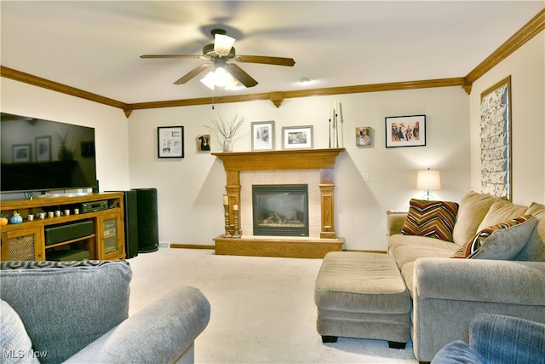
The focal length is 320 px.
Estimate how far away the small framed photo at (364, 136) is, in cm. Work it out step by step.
Edges: (364, 126), (364, 146)
Physical span: about 28.0 cm
Span in pixels = 146 - 126 = 20 px
Distance from the camera = focal length * physical span / span in pixels = 320 * 28.0 / 20 = 448.0 cm
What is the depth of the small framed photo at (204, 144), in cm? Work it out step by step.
Edges: (203, 134), (203, 152)
Physical span: about 27.6 cm
Span in pixels = 152 - 134 = 18 px
Distance from the camera = focal length * physical span / span in pixels = 320 * 27.6 / 18 = 490.7 cm
